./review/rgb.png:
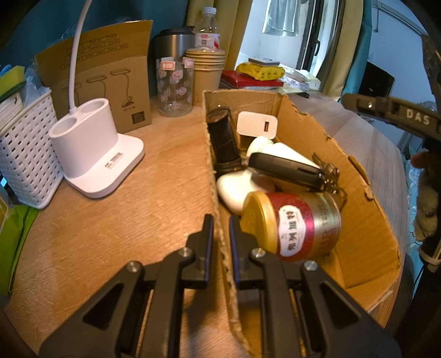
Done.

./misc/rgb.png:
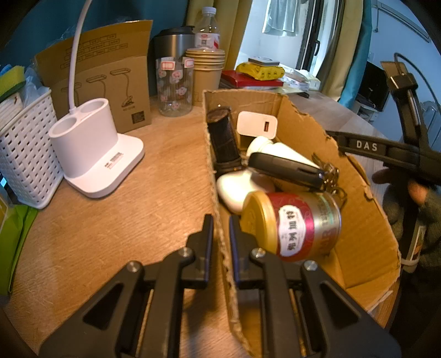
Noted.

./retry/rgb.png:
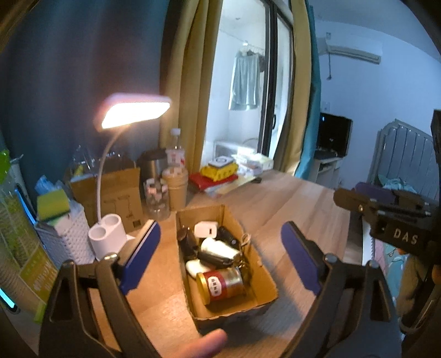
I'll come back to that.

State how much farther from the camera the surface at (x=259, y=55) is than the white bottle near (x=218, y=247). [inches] Approximately 29.2 inches
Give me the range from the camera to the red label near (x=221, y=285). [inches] Approximately 8.6 inches
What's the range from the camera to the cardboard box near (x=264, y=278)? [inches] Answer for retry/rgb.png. Approximately 8.9 inches
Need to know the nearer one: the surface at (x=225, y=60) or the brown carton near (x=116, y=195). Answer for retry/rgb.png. The brown carton near (x=116, y=195)
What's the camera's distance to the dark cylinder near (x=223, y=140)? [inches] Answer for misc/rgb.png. Approximately 5.6 inches
